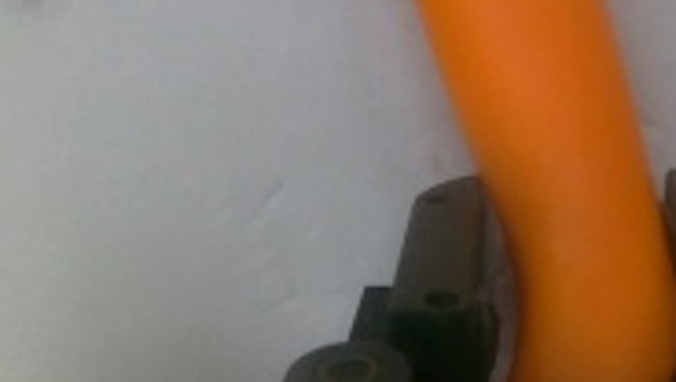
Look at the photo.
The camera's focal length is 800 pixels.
What depth does the camera see the orange brush seen at (560, 141) at? I need it in centimetres.
About 8.0 cm.
what depth is point (450, 280) at
I need it in centimetres.
7.2 cm from the camera.
Guess how far point (64, 141) is from the lens. I need it in centimetres.
13.1 cm.
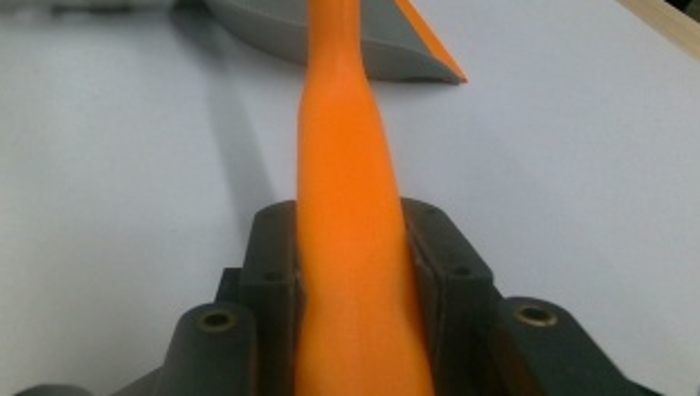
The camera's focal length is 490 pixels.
What depth does the camera see the handle seen at (365, 282) at? I need it in centimetres.
About 8.3 cm.
what depth is point (482, 10) at
I need it in centimetres.
35.0 cm from the camera.
Guess how far point (500, 19) is from the lens. I need it in centimetres.
34.4 cm.
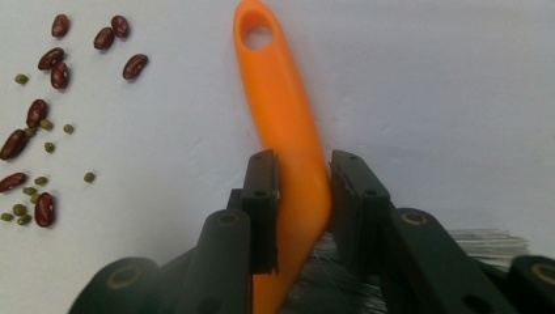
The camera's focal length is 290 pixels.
What depth does the camera see the brush handle seen at (282, 98) at? I need it in centimetres.
About 9.7 cm.
what depth is point (474, 38) at
I need it in centimetres.
12.5 cm from the camera.
Guess how far point (155, 161) is from the lens. I need it in centimetres.
13.1 cm.
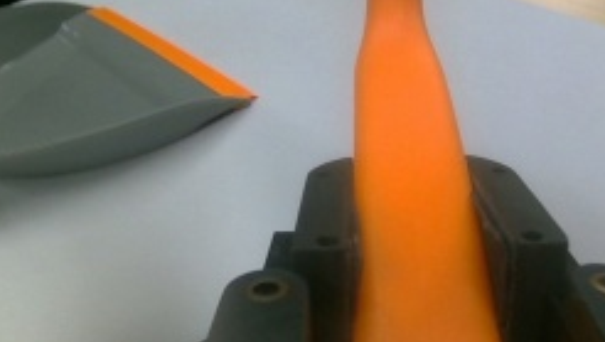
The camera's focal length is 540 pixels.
What depth does the camera see the handle seen at (416, 247) at? I need it in centimetres.
About 8.2 cm.
what depth is point (328, 72) at
I need it in centimetres.
30.0 cm from the camera.
Guess how far point (274, 18) is from the lens. I need it in centimetres.
35.5 cm.
